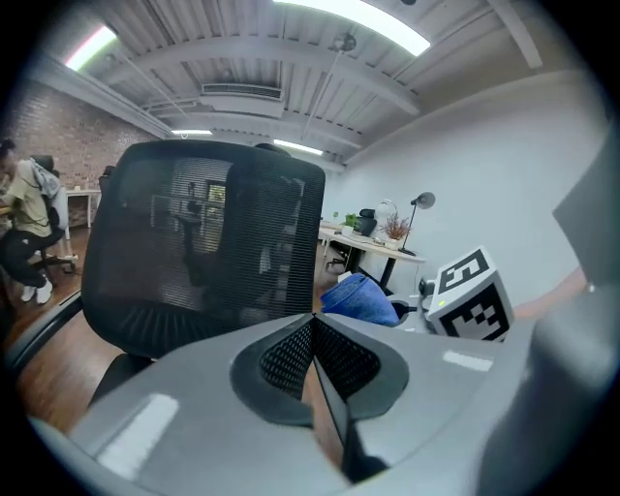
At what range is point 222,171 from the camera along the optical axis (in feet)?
0.743

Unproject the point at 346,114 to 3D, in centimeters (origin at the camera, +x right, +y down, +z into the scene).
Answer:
(72.3, -258.5, 232.8)

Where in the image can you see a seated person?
(24, 227)

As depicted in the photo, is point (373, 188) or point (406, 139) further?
point (373, 188)

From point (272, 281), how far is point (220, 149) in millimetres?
272

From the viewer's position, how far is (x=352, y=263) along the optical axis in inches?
45.87

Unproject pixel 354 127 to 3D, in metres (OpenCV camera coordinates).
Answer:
(0.980, -2.600, 2.694)

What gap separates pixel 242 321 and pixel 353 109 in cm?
339.8

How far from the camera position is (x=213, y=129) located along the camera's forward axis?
3255 millimetres

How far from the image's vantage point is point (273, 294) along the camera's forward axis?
0.218m

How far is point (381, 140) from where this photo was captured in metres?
2.342

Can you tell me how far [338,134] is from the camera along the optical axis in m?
2.789

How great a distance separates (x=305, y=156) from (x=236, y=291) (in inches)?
179.49

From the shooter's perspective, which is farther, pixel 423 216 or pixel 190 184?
pixel 423 216

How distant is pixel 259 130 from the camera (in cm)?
340.9

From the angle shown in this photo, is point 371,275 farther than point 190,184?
Yes

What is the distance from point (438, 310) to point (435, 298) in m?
0.021

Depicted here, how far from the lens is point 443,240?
1237 millimetres
